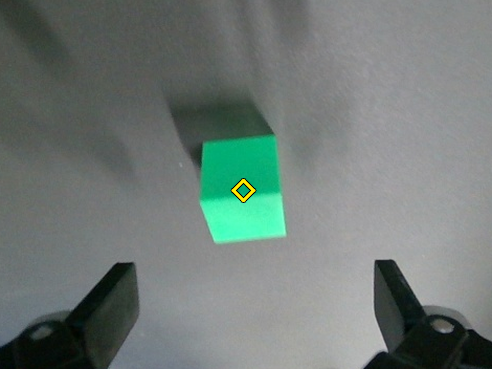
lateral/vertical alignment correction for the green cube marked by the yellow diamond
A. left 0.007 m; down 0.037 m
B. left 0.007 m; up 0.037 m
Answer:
B
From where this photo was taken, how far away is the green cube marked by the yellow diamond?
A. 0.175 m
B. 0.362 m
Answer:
A
